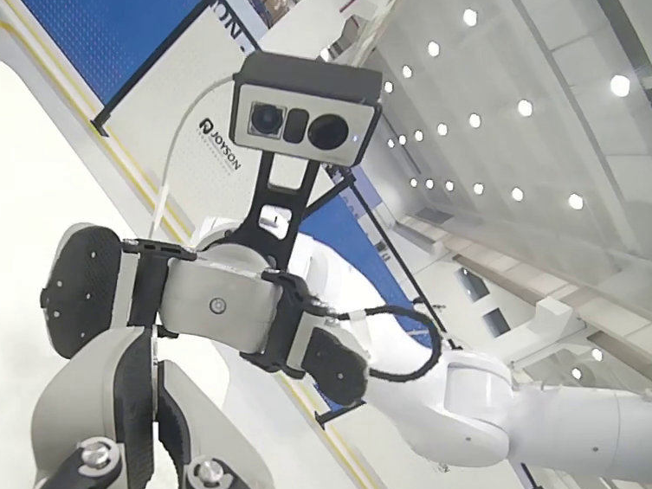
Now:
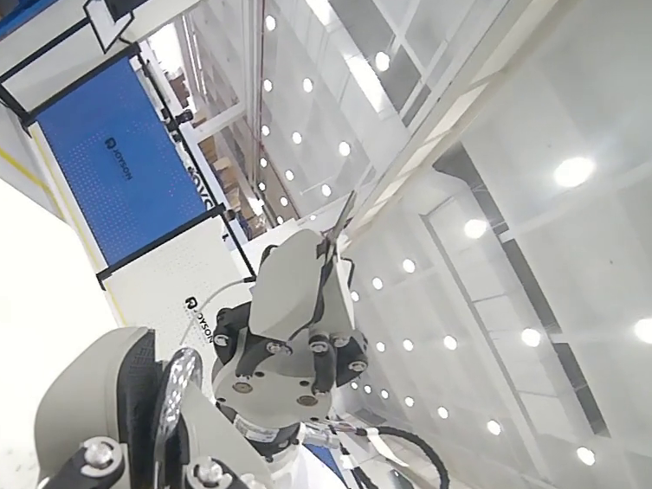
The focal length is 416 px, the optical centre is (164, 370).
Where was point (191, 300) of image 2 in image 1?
[206, 123]
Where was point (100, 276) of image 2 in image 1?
[97, 121]
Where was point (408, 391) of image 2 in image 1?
[476, 177]
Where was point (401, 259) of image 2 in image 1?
[460, 10]
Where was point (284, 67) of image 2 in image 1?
out of view
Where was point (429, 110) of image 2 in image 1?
out of view
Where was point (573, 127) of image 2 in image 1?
out of view
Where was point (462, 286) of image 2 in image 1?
[537, 30]
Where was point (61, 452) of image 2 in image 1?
on the gripper
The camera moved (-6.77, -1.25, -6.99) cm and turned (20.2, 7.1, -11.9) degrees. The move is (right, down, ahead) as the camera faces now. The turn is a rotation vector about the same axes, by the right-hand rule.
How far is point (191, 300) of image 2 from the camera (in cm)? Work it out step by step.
In image 1: (206, 123)
Lens distortion: small
Corrected for the turn = (206, 123) rotated by (-20.2, -7.1, 11.9) degrees = (182, 300)
Disparity in x = 182 - 191 = -9 px, too small to triangulate
Estimated depth ≈ 318.0 cm
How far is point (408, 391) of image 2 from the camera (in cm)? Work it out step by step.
In image 1: (476, 177)
Lens distortion: too large to triangulate
Estimated depth ≈ 614.5 cm
